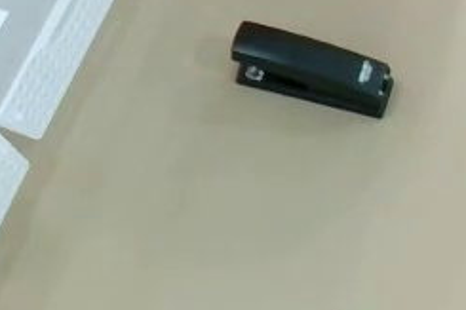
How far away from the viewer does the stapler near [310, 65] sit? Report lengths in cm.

46.8

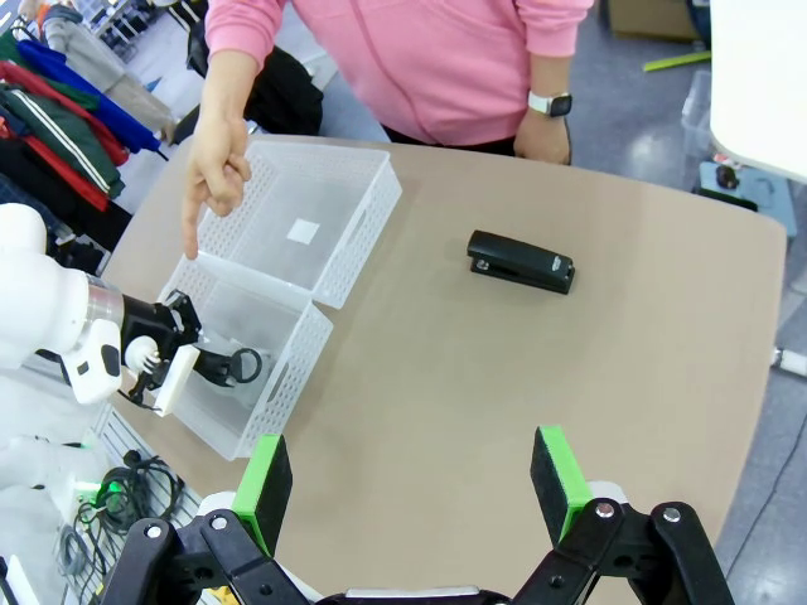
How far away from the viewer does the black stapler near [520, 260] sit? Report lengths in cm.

46.7

